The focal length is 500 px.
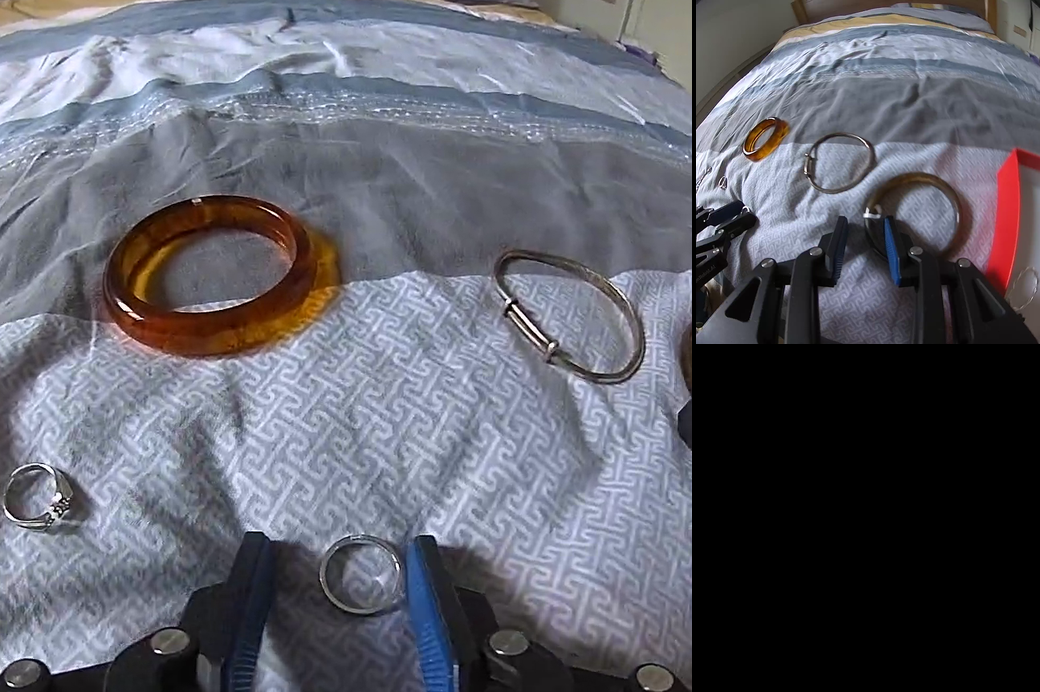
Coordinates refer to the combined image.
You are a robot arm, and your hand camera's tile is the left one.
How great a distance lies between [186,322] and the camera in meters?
0.14

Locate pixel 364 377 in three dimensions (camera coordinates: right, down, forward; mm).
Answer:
(5, 9, 142)

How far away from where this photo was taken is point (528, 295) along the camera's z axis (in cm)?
18.1

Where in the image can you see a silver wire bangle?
(573, 325)

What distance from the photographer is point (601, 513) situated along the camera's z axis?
0.12 meters

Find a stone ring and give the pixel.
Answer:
(39, 498)

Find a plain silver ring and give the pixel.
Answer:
(360, 572)

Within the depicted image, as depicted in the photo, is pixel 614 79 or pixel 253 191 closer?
pixel 253 191

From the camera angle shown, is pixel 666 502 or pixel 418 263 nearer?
pixel 666 502

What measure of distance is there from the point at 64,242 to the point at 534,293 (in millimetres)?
190

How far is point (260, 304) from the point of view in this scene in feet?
0.50

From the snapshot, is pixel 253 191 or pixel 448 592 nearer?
pixel 448 592

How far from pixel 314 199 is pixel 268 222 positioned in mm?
32

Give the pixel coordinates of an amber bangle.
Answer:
(214, 285)

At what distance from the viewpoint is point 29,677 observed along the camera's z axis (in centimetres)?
5.3

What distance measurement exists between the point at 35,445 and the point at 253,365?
0.07 m

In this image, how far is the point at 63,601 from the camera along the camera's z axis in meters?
0.09

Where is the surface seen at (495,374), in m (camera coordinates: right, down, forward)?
(0.046, 0.008, 0.149)

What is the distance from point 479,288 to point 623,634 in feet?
0.41

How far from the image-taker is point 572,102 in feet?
1.36

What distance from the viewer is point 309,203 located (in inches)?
8.06
